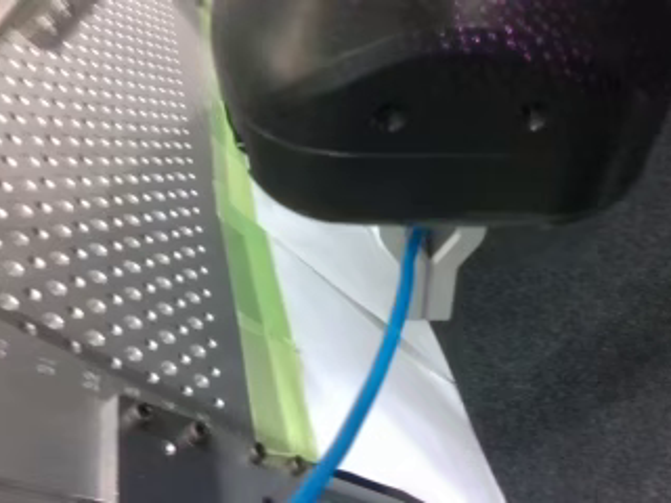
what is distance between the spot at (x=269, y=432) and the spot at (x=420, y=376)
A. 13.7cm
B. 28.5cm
B.
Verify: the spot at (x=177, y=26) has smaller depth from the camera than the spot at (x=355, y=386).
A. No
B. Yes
A.
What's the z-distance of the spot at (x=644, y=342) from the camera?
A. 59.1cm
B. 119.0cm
A.
